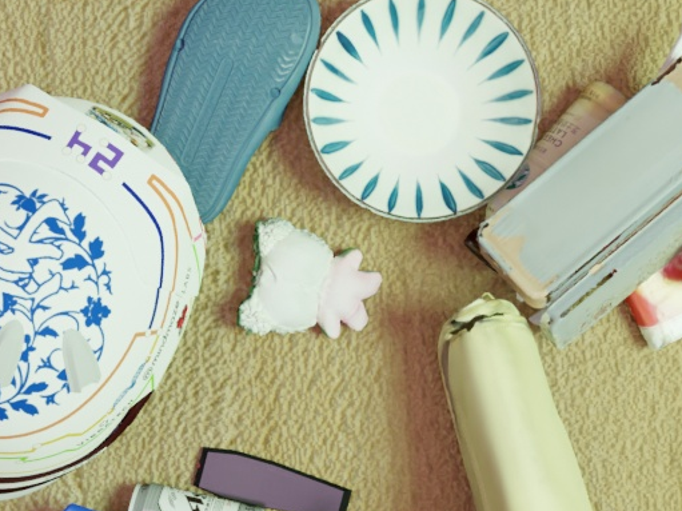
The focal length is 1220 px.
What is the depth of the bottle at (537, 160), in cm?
94.8
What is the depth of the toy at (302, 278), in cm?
96.2
